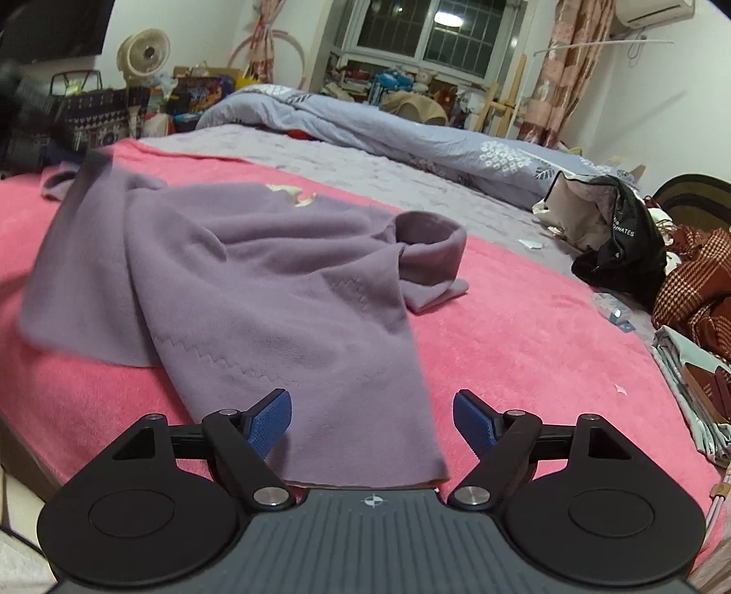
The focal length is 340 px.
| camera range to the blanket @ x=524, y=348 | 32.0 cm |
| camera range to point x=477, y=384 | 24.9 cm |
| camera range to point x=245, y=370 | 16.7 cm |
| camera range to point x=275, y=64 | 205.0 cm |
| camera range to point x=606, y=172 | 105.5 cm |
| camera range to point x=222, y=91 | 169.7 cm |
